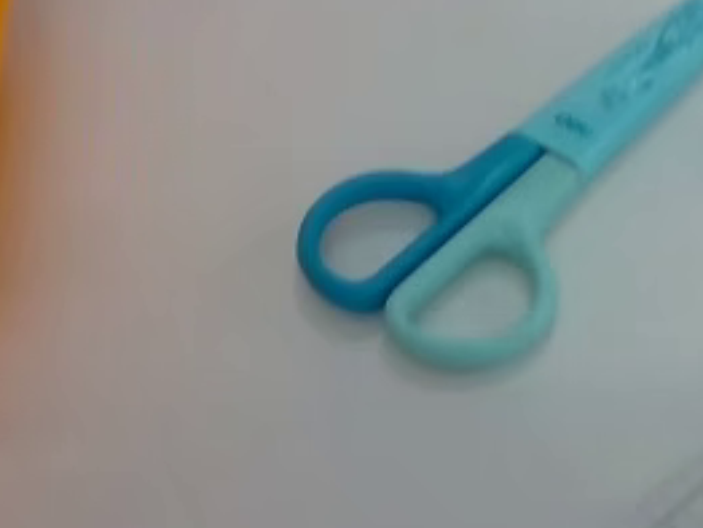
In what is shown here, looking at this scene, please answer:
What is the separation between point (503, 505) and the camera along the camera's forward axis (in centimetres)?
27.9

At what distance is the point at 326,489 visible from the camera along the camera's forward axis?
0.28 metres

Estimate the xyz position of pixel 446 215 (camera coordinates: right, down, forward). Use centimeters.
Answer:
(1.8, -0.9, 31.7)

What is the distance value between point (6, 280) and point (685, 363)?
0.433ft

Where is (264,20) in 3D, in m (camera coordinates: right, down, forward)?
(-0.019, -0.055, 0.373)

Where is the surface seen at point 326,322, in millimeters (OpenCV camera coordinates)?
(-5, 11, 311)

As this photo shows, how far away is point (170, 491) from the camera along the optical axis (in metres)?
0.29

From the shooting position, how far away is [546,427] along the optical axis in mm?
289

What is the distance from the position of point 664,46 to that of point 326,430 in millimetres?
116

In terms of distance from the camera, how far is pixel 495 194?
1.052ft

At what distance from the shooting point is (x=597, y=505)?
10.89 inches

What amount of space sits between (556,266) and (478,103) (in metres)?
0.05

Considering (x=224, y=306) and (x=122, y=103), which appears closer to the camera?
(x=224, y=306)

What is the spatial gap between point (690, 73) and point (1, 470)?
6.32 inches

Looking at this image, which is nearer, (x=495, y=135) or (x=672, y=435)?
(x=672, y=435)

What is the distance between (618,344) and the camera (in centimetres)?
30.0

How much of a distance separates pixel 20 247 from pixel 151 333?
37 millimetres

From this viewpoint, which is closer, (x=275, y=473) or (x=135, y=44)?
(x=275, y=473)

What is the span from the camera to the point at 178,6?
1.242ft

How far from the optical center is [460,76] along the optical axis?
35.4 cm
